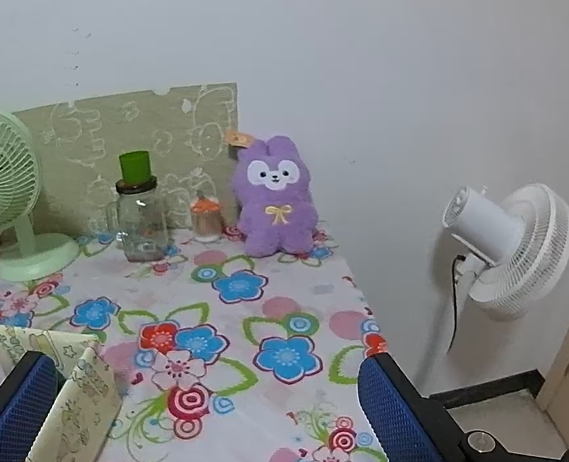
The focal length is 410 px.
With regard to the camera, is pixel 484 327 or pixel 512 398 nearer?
pixel 484 327

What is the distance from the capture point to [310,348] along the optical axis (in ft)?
1.571

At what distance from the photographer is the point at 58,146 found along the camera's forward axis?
2.309 feet

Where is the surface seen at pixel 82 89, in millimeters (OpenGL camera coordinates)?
(-373, 277, -669)

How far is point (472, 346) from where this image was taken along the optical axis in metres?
1.095

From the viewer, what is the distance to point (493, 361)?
114.7cm

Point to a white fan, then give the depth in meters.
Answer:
(512, 249), 0.704 meters

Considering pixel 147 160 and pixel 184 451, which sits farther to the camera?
pixel 147 160

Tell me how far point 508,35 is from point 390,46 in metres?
0.313

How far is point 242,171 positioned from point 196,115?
0.143 metres

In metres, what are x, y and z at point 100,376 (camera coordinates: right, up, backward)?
(-0.169, -0.138, -0.335)

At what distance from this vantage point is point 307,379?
16.94 inches

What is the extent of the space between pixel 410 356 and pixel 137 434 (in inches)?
34.52

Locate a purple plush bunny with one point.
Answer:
(276, 198)

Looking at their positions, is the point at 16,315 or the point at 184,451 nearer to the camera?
the point at 184,451

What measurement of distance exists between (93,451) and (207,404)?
0.428 feet

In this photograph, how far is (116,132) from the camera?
0.717 m

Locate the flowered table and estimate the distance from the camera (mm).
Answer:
(263, 426), 368 mm

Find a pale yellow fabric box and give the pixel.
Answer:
(72,426)

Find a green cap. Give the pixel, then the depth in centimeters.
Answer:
(134, 168), 62.4 centimeters

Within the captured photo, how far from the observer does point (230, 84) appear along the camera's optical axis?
2.348 feet

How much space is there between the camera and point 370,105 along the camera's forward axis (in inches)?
30.30
